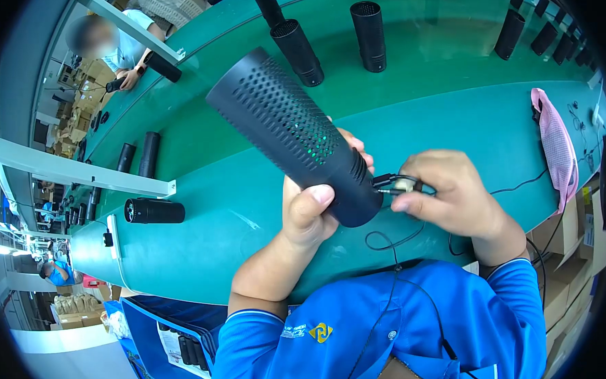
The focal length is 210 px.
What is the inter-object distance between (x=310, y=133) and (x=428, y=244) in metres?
0.322

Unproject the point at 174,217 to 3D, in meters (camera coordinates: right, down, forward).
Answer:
(-0.327, 0.073, 0.460)

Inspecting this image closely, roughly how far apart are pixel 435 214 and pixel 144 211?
501mm

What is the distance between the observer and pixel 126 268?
0.564m

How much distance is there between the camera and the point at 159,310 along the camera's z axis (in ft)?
1.851

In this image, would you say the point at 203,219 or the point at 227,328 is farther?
the point at 203,219

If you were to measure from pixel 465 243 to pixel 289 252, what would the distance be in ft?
1.059

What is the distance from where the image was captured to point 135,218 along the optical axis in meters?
0.336

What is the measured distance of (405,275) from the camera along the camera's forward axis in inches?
9.67

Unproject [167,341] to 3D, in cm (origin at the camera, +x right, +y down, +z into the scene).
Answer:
(-65.8, 76.1, 66.4)

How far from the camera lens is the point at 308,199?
151 mm

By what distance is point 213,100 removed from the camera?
0.112 m

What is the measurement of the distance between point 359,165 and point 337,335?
0.180 metres

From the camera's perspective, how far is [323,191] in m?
0.150

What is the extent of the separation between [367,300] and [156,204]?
465mm

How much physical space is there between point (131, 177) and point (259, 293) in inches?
19.86

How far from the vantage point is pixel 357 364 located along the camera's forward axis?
0.142 meters

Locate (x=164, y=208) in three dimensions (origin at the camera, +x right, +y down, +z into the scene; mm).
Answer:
(-336, 48, 428)

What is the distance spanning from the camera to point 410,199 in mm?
158
